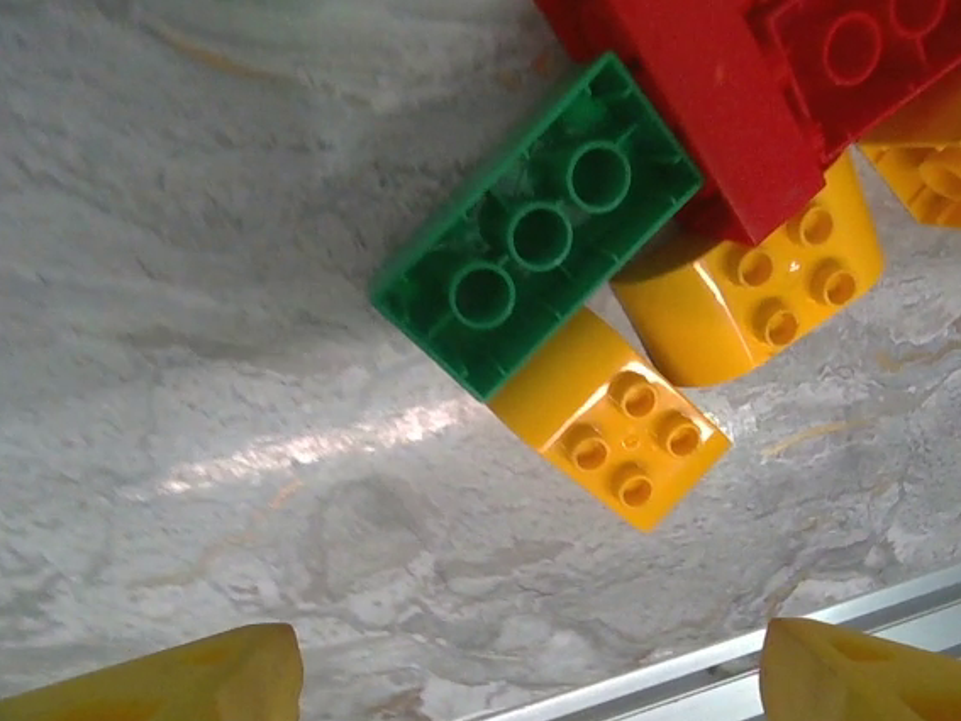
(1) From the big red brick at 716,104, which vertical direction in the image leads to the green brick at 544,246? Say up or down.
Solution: down
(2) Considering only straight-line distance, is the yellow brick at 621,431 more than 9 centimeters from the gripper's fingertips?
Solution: nope
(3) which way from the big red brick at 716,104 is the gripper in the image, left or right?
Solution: left
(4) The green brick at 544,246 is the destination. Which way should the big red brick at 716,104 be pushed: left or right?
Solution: left
